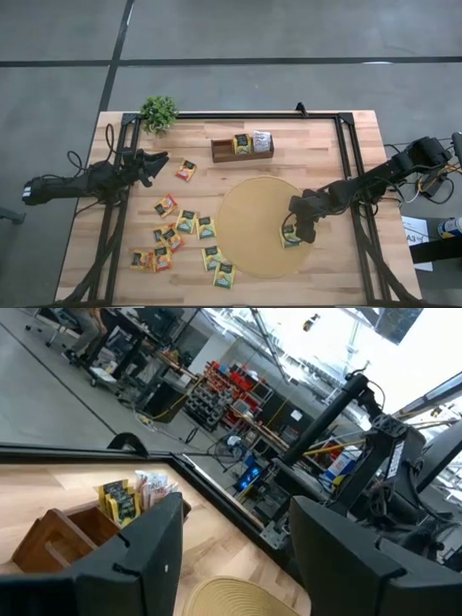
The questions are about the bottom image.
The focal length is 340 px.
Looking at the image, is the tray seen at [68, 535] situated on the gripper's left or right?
Left
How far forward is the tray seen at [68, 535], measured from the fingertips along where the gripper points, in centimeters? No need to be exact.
17 cm
